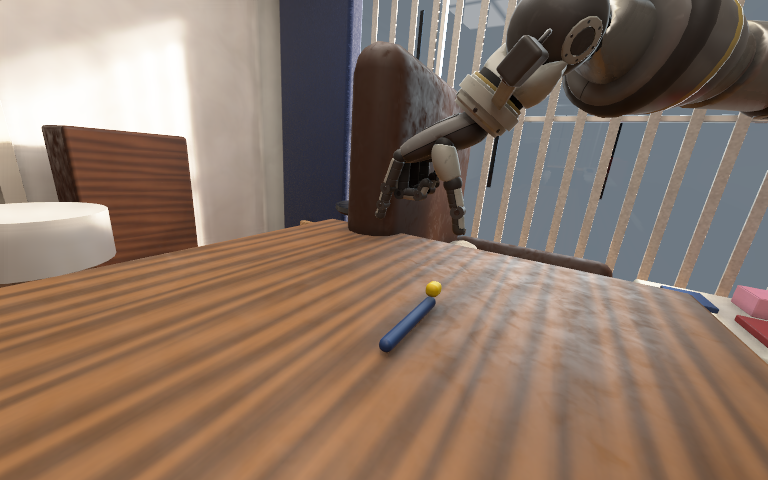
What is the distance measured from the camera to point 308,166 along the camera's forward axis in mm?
2817

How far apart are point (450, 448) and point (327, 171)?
2687 millimetres

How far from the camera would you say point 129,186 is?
5.280 ft

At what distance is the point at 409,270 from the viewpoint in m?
0.556

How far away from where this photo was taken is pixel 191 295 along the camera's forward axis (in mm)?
403

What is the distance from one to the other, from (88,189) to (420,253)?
182.0cm

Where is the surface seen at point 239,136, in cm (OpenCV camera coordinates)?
(-133.3, -95.5, 263.4)

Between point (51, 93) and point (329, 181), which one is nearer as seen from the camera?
point (51, 93)

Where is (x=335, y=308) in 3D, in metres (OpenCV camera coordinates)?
(-0.068, 0.095, 0.398)

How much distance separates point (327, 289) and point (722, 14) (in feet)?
1.598

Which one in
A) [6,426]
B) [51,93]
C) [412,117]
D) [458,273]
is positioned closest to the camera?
[6,426]

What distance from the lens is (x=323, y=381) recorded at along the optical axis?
0.268 m

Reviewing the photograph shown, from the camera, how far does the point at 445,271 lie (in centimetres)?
56.5

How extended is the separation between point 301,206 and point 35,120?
178.7 centimetres

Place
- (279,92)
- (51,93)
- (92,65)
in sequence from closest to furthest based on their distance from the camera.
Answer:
(51,93)
(92,65)
(279,92)

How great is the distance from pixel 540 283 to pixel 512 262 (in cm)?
11.3

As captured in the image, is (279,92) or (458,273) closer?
(458,273)

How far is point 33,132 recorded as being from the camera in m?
1.609

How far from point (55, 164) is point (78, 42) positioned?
2.596ft

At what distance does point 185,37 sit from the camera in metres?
2.130

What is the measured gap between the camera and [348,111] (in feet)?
8.151

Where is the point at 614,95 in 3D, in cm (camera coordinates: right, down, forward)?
(21.1, -13.2, 26.2)

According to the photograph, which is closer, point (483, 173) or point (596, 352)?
point (596, 352)
